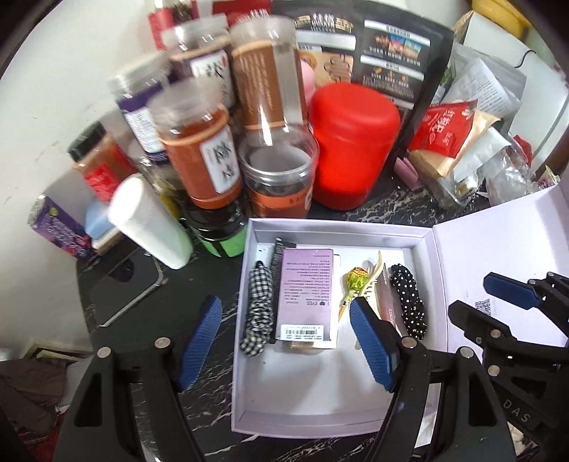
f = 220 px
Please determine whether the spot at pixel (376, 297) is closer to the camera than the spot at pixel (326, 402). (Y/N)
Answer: N
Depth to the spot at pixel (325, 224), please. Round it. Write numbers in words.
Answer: Twenty-three centimetres
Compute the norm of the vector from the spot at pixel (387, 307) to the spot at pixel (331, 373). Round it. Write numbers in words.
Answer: Ten centimetres
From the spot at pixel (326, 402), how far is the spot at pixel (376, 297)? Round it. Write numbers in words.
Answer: Fourteen centimetres
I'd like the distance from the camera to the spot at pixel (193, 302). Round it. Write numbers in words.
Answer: Twenty-five centimetres
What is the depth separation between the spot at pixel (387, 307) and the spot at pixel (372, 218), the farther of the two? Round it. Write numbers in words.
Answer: Seven centimetres
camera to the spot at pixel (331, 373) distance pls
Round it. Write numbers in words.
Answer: Twenty-one centimetres
